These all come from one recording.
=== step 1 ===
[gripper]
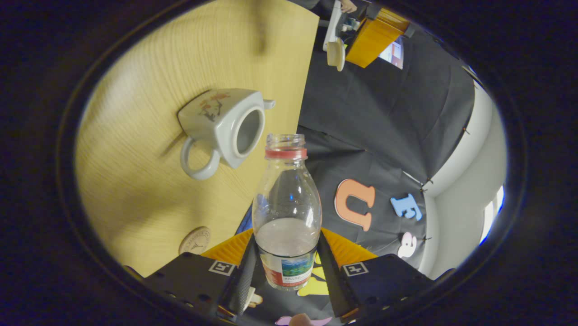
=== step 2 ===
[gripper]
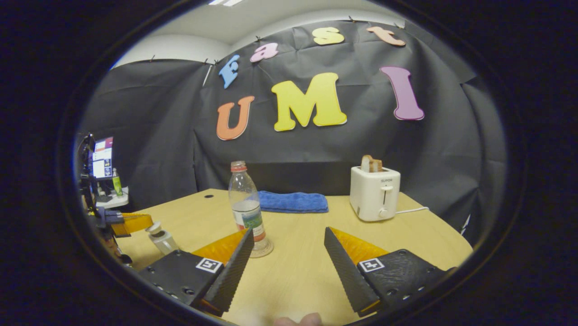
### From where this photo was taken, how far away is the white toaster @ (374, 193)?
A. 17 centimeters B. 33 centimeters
B. 33 centimeters

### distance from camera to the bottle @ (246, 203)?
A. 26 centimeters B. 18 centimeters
A. 26 centimeters

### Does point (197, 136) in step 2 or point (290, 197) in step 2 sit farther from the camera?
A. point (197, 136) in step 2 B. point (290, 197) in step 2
A. point (197, 136) in step 2

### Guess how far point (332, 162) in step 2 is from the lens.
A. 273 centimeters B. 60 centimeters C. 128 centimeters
B. 60 centimeters

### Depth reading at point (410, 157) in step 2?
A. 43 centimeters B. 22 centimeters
A. 43 centimeters

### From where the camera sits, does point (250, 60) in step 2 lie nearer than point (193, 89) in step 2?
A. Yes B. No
A. Yes

